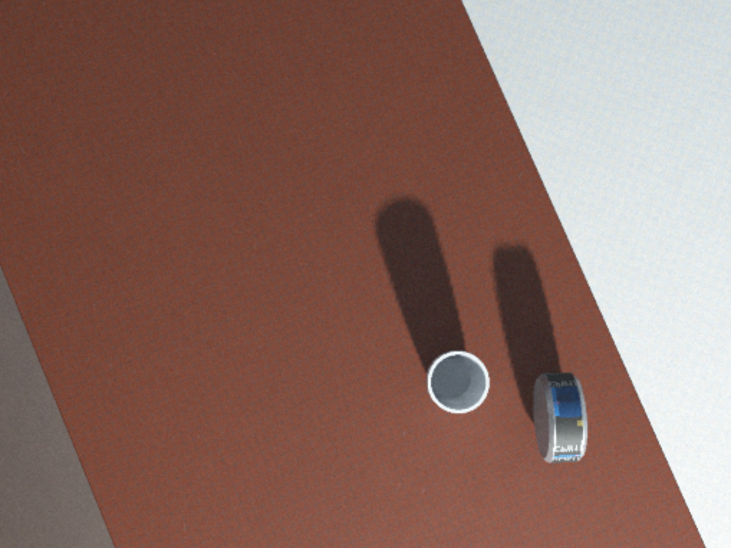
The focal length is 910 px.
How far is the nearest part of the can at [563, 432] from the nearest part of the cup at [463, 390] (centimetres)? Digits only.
5.3
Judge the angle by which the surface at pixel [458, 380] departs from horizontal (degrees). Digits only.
0
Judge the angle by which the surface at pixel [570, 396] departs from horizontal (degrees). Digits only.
32
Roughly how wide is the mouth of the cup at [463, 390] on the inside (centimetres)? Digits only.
5.1
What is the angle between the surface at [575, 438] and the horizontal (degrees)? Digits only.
23
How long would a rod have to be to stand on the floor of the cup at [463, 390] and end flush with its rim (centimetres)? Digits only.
7.3
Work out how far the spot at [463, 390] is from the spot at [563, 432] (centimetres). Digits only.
11.7
